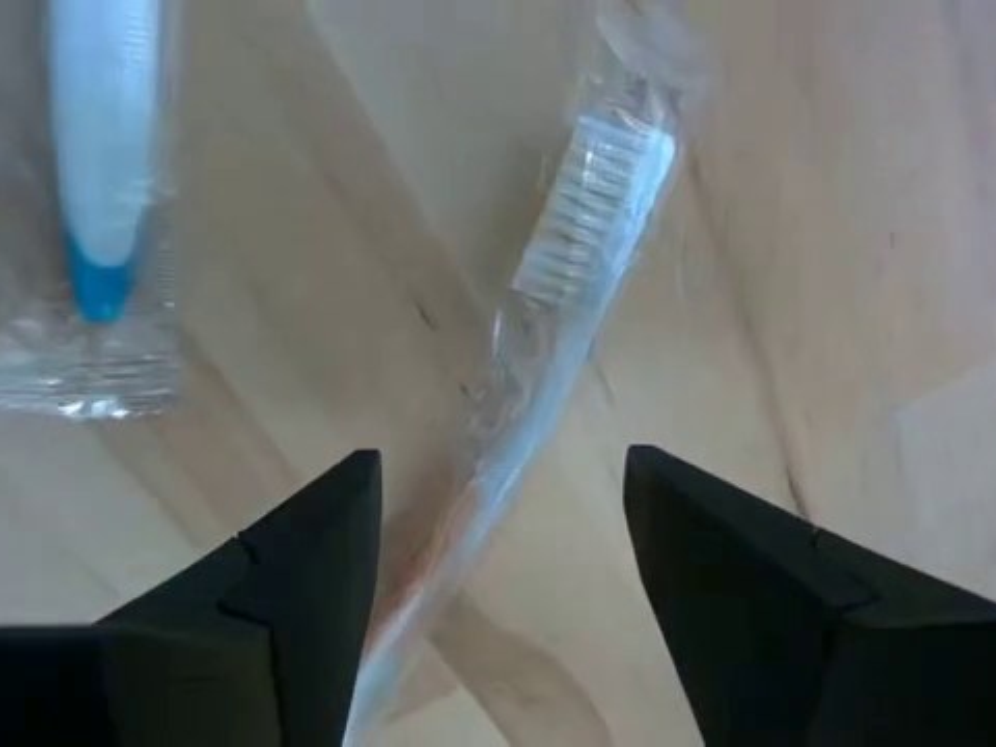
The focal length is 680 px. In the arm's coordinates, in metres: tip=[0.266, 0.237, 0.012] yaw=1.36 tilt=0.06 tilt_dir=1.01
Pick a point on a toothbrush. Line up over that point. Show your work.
Toothbrush: pixel (104, 30)
Going straight down, the gripper lands at: (500, 414)
Gap right in the image ≈ -0.062 m
Gap up in the image ≈ 0.068 m
Image right, in the arm's axes = (cos(yaw), sin(yaw)) = (cos(1.36), sin(1.36)) = (0.209, 0.978)
Image up, in the arm's axes = (-sin(yaw), cos(yaw)) = (-0.978, 0.209)
Move = gap right · image right + gap up · image up = -0.062 · (0.209, 0.978) + 0.068 · (-0.978, 0.209) = (-0.079, -0.046) m
Target = tip + move = (0.266, 0.237) + (-0.079, -0.046) = (0.187, 0.191) m
Length of the move = √((-0.079)² + (-0.046)²) = 0.091 m
Lined up already (within 0.02 m)? 0.091 ≥ 0.02, so no
